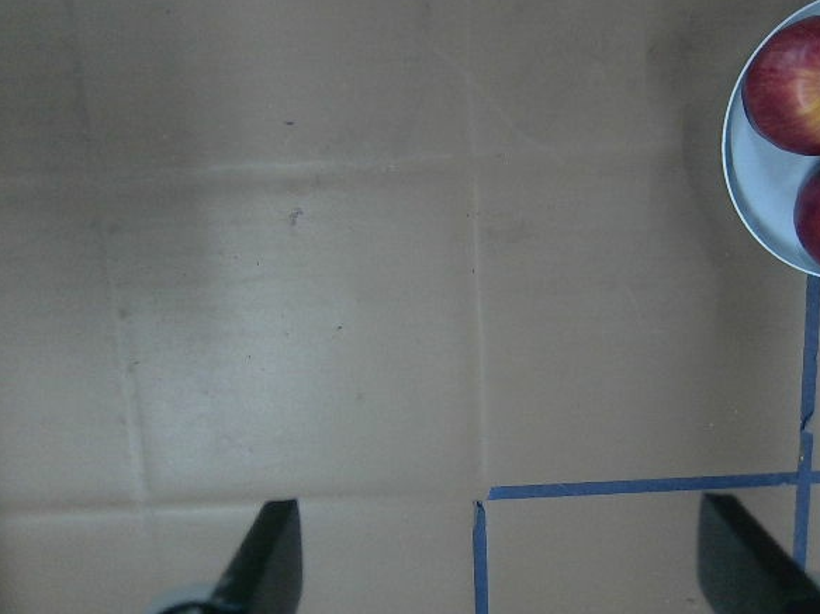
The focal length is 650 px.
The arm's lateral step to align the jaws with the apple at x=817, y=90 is nineteen centimetres right.
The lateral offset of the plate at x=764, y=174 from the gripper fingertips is twenty centimetres right.
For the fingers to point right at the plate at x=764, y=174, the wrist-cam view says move up.
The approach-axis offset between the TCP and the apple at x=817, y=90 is twenty-two centimetres.
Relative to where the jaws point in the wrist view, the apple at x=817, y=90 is fourteen centimetres up.
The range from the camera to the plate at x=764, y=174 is forty-three centimetres.
